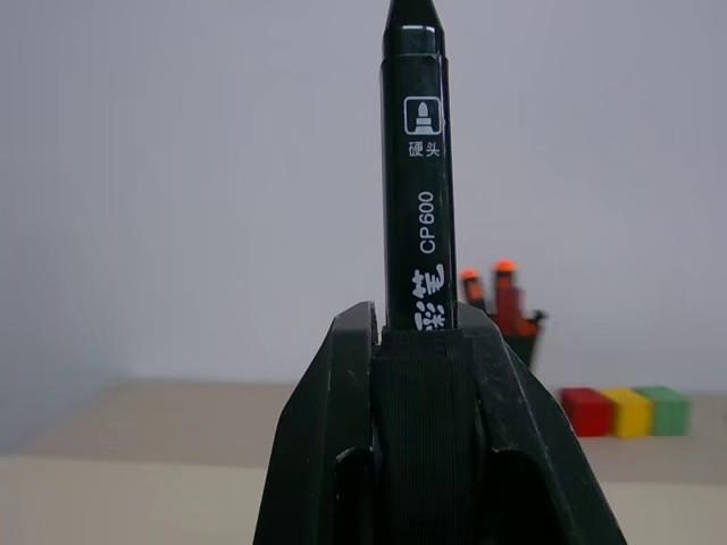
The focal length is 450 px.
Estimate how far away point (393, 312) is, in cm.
8.0
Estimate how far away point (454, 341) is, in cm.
7.3
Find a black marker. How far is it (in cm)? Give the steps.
Position in the image: (415, 85)
Edge pixels: (382, 165), (449, 163)
Size in the image = √((449 - 382)² + (165 - 163)²) = 67 px
Physical size ≈ 1.2 cm
Depth = focal length · physical size / size in the image = 450 · 1.2 / 67 = 8.1 cm
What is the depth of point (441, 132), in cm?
8.3
